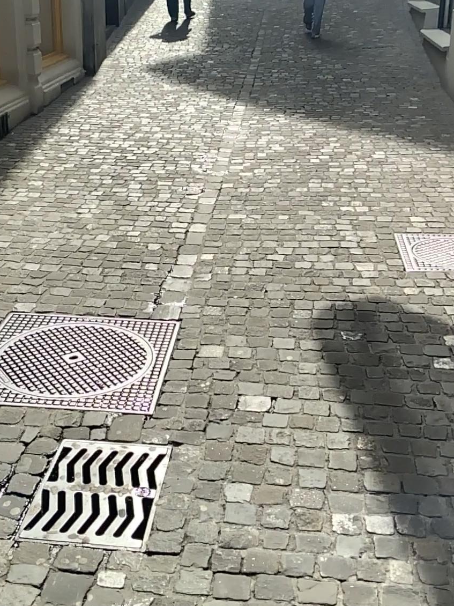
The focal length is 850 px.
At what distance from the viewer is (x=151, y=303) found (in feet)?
13.5

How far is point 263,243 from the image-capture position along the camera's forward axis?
4.78 metres

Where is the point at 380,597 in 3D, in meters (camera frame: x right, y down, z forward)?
(0.39, 0.76, 2.32)

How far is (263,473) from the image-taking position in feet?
9.32

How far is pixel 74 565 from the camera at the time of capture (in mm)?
2423

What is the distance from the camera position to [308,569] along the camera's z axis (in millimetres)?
2421

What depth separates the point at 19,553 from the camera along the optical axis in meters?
2.46

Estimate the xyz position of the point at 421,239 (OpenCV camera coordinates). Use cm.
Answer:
(107, -35, 474)

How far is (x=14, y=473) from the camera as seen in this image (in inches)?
110

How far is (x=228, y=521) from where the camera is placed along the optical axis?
262 centimetres

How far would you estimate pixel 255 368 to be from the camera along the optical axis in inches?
138

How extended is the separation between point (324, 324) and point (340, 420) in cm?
81

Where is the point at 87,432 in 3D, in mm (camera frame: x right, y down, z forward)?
(-492, 453, 3045)
